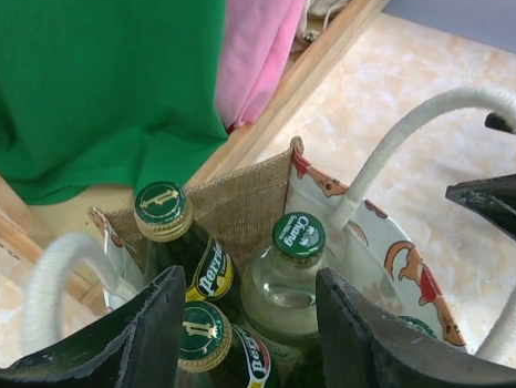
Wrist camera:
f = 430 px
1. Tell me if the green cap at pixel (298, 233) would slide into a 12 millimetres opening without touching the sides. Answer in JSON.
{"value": false}
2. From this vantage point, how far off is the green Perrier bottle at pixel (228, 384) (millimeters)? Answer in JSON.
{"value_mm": 213}
